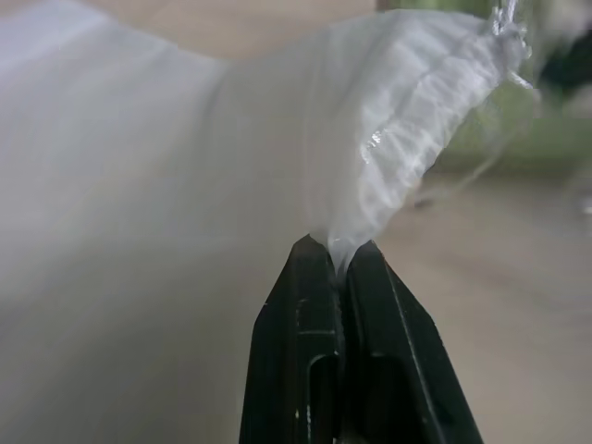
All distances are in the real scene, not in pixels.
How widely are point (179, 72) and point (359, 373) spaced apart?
0.628ft

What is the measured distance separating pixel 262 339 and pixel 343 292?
0.02 meters

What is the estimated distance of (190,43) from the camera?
21.5 cm

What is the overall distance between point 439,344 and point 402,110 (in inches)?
2.13

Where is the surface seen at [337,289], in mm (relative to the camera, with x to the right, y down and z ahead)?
(7, 12, 67)

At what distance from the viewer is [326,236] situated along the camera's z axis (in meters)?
0.08

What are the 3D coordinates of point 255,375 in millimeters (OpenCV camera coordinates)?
(-7, 24, 57)

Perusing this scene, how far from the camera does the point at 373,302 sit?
6.4 cm

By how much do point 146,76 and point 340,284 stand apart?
0.18m

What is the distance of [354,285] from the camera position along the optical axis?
67mm

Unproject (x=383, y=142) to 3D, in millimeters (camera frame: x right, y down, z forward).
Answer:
(19, -18, 82)

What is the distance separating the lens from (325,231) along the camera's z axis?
0.08m

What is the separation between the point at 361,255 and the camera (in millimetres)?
72

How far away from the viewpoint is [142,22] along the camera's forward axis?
218 mm

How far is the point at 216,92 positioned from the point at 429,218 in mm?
126

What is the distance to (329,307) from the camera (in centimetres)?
6.2

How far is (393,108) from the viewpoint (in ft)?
0.28
